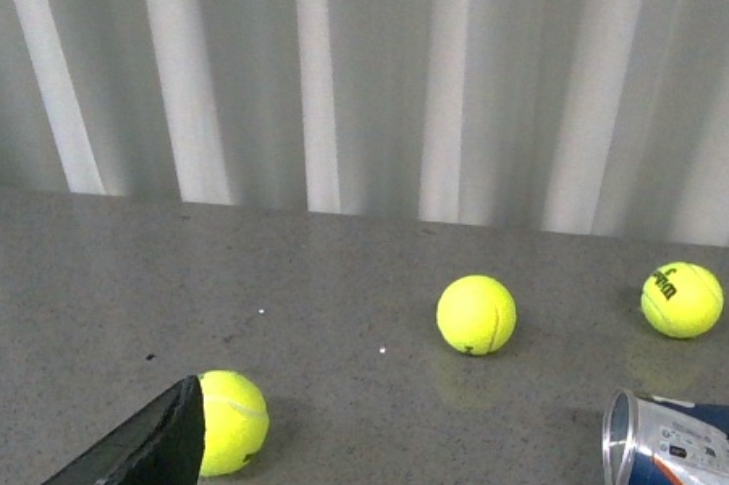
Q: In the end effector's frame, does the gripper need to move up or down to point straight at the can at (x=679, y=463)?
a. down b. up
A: a
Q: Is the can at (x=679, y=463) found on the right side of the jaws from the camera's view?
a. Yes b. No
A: a
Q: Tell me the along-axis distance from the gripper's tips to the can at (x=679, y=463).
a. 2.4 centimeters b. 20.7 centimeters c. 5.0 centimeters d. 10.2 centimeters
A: b
